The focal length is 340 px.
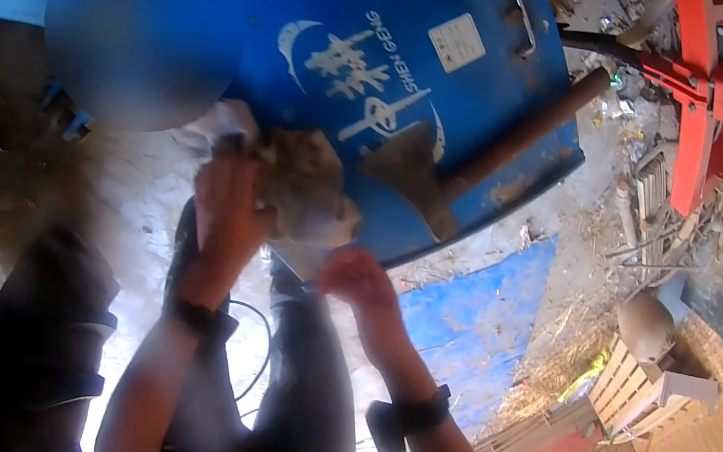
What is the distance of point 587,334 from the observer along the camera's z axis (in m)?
2.601

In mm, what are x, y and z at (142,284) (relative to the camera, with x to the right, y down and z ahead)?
(-824, 213, 1066)

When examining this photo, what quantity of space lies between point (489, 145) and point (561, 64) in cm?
17.2

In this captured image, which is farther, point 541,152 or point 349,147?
point 541,152

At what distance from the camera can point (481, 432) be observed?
11.685 ft

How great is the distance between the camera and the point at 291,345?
673mm

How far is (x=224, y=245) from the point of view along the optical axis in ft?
1.132

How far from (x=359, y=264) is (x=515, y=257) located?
134.2cm

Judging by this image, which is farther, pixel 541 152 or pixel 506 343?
pixel 506 343

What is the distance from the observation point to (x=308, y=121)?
1.160 feet

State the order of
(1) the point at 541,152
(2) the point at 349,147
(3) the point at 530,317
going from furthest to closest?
1. (3) the point at 530,317
2. (1) the point at 541,152
3. (2) the point at 349,147

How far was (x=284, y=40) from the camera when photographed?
0.301 meters

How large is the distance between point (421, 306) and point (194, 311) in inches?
48.96

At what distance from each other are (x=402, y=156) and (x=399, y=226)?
116 mm

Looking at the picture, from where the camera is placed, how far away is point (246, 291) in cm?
112.7

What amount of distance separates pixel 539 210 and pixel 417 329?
30.95 inches

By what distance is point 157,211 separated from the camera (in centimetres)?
91.2

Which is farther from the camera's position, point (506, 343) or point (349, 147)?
point (506, 343)

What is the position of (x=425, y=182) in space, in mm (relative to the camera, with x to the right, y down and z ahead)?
(77, -53, 400)

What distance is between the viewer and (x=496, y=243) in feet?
4.487

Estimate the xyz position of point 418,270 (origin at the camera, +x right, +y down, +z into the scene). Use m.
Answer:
(0.228, 0.175, 1.324)

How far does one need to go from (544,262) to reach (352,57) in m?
1.635

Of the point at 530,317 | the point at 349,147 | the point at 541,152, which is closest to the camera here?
the point at 349,147
